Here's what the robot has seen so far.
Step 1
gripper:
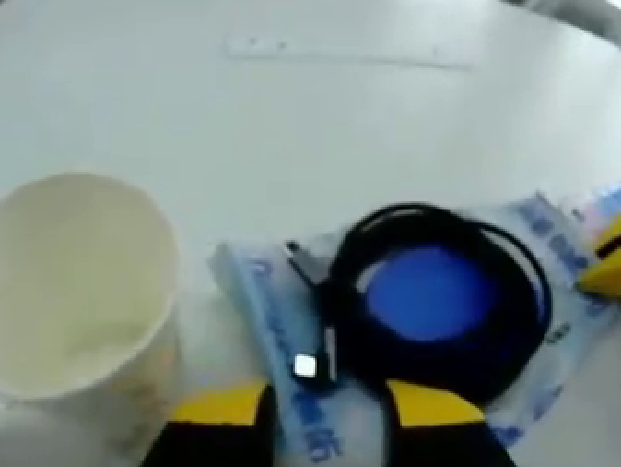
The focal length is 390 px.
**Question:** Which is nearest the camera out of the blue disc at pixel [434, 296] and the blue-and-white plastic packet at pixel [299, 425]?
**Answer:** blue-and-white plastic packet

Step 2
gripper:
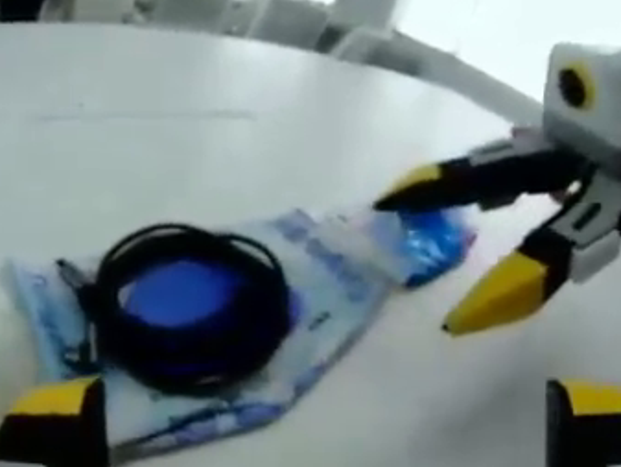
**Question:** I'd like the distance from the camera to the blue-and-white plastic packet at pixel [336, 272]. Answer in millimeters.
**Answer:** 265

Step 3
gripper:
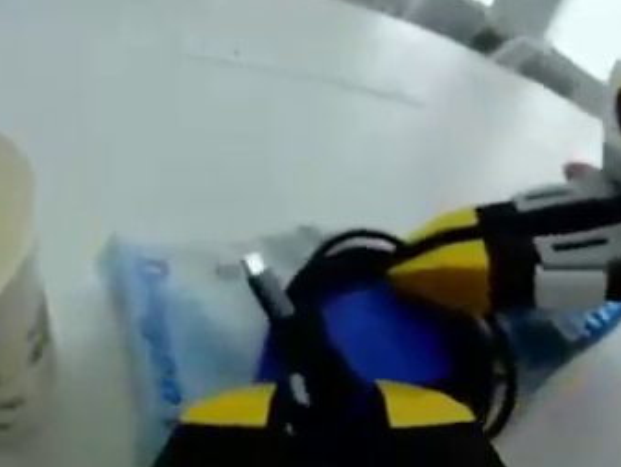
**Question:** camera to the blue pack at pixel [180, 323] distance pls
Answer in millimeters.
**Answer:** 131

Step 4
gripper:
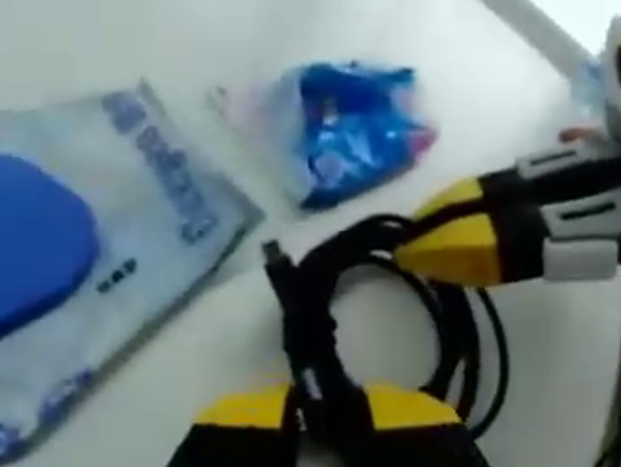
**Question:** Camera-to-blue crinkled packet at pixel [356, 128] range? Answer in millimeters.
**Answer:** 224

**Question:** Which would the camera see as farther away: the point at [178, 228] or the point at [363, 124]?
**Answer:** point at [363, 124]

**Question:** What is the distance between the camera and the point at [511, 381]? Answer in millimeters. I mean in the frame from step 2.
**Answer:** 242

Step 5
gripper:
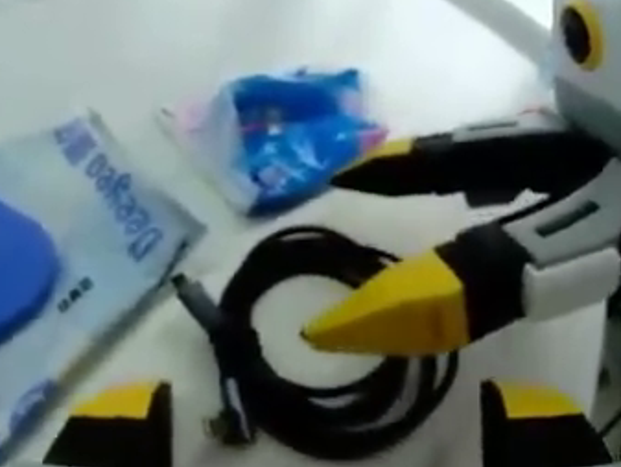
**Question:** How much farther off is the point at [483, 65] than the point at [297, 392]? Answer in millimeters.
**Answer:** 587

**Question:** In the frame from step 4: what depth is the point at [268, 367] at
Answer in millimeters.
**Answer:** 138

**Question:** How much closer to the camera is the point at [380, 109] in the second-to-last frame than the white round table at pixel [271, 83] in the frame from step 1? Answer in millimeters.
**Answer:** 72

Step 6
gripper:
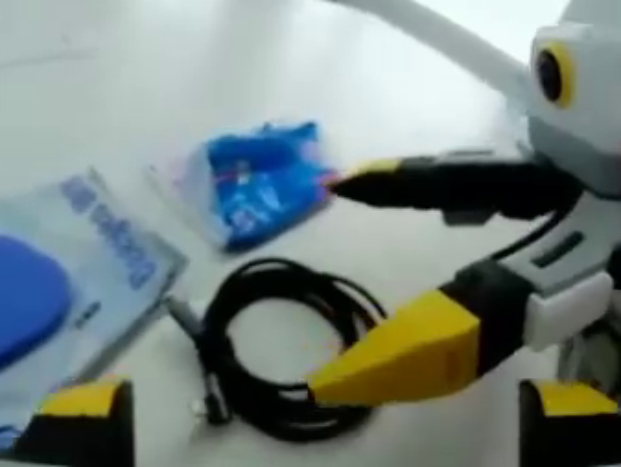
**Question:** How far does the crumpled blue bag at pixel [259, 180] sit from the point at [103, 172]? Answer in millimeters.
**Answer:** 113

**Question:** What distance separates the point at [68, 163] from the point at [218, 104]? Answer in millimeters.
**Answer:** 185

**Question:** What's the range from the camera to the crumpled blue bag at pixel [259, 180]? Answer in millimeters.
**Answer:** 278

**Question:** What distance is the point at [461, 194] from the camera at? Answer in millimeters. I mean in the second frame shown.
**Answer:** 232

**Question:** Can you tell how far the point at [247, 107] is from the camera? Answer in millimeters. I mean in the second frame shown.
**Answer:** 526

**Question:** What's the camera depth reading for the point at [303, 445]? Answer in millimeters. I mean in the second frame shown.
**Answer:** 166

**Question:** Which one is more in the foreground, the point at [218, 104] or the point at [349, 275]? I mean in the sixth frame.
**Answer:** point at [349, 275]

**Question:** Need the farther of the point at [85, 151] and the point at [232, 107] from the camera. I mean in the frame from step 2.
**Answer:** point at [232, 107]

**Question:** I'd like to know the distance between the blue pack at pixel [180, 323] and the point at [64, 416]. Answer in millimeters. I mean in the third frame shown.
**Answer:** 55

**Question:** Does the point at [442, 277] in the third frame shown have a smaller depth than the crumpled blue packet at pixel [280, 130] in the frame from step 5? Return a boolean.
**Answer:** True

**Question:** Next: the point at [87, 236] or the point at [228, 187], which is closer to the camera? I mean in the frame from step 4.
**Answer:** point at [87, 236]

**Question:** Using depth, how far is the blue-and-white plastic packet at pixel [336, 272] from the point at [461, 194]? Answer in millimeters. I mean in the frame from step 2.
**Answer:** 98

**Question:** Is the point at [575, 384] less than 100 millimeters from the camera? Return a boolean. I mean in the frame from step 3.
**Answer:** False

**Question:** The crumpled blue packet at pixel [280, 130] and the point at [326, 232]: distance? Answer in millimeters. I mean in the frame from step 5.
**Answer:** 73

